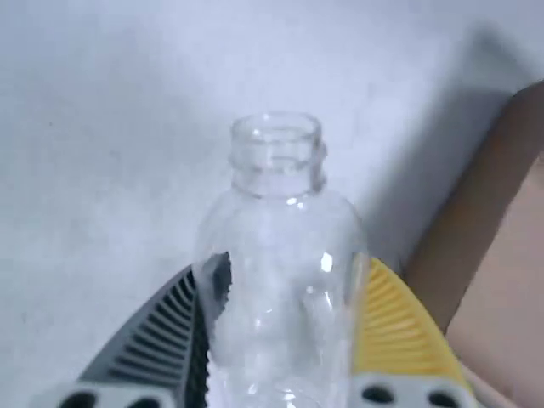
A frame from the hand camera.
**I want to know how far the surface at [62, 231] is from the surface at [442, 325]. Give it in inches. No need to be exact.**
roughly 6in

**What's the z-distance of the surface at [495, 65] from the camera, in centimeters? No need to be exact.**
roughly 23cm

